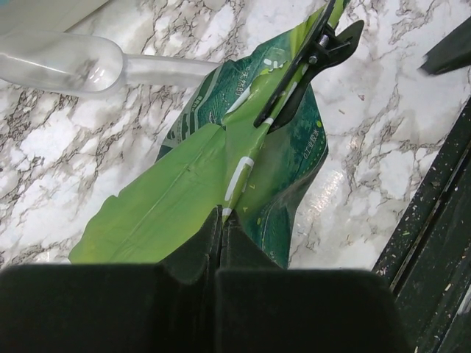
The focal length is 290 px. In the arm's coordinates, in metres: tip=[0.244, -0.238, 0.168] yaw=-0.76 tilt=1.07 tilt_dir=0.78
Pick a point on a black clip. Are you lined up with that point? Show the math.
Black clip: at (324, 49)
Where the gripper would land if lowered straight down: (223, 226)
Offset right in the picture ≈ 0.046 m
Offset up in the picture ≈ 0.076 m
Picture right, in the arm's axes = (cos(yaw), sin(yaw)) = (cos(-0.76), sin(-0.76)) = (0.725, -0.689)
Picture up, in the arm's axes = (-sin(yaw), cos(yaw)) = (0.689, 0.725)
Move = offset right * picture right + offset up * picture up = 0.046 * (0.725, -0.689) + 0.076 * (0.689, 0.725) = (0.086, 0.023) m
New position = tip + move = (0.244, -0.238) + (0.086, 0.023) = (0.330, -0.215) m
Distance to move = sqrt(0.086^2 + 0.023^2) = 0.089 m
Lined up (within 0.02 m)? 0.089 >= 0.02, so no
